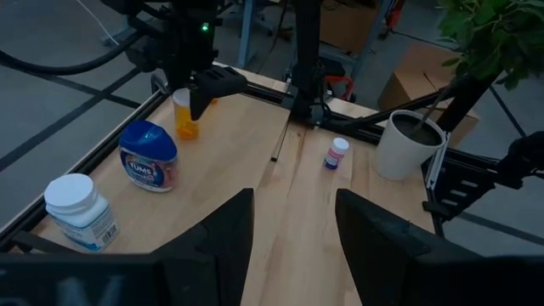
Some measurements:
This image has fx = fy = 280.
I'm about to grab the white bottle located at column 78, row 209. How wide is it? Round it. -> It's about 5 cm across.
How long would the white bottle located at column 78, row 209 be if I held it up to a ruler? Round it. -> I make the white bottle located at column 78, row 209 about 9 cm.
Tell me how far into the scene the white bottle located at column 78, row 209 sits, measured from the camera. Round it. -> I'd estimate 26 cm.
